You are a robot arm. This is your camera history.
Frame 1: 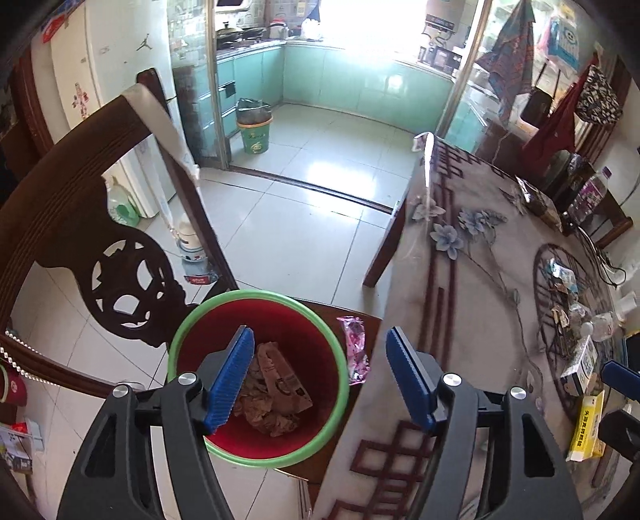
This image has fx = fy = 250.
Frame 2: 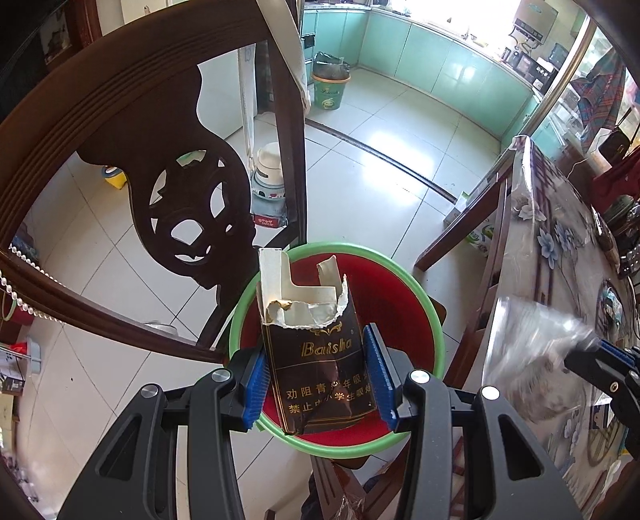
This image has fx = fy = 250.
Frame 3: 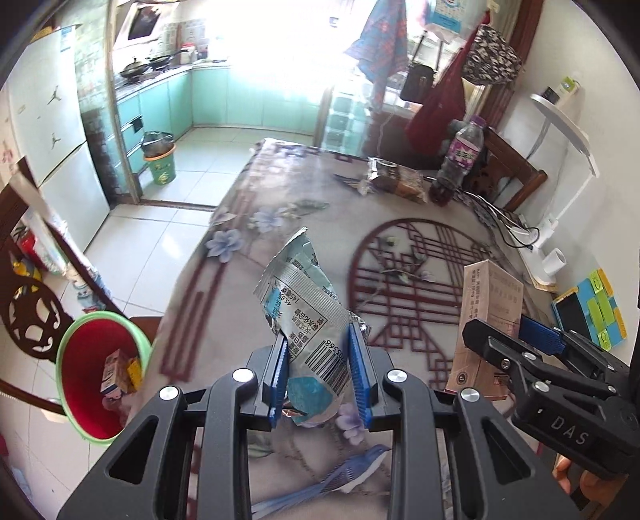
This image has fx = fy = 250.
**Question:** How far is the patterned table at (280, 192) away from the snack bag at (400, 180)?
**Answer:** 0.3 m

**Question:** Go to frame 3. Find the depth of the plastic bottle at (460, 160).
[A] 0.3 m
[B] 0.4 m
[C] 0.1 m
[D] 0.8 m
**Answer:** B

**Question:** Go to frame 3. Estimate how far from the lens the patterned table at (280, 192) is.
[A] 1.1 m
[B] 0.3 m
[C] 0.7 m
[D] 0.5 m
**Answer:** D

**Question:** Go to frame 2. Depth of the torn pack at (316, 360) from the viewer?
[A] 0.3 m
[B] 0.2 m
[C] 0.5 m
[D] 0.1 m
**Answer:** D

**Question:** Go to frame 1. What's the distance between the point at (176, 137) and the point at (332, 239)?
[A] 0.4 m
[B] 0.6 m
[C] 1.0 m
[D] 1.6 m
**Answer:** C

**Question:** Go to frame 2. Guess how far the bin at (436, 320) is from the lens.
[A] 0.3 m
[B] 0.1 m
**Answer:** A

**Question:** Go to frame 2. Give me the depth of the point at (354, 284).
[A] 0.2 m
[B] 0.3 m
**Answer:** B

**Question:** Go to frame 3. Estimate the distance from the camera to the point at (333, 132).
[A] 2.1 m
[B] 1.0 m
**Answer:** B

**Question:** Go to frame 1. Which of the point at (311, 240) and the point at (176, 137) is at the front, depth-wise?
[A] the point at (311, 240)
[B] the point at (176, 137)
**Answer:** B

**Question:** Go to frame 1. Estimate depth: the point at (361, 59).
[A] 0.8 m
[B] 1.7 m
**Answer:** B

